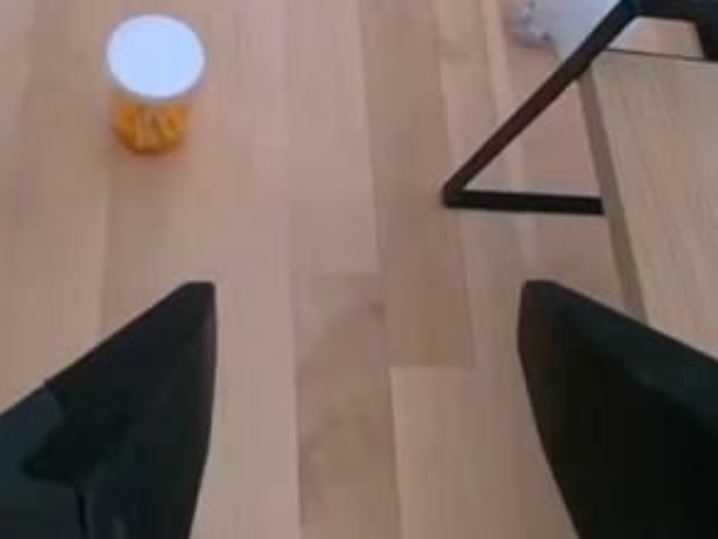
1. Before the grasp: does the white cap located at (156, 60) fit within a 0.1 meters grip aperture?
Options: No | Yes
Yes
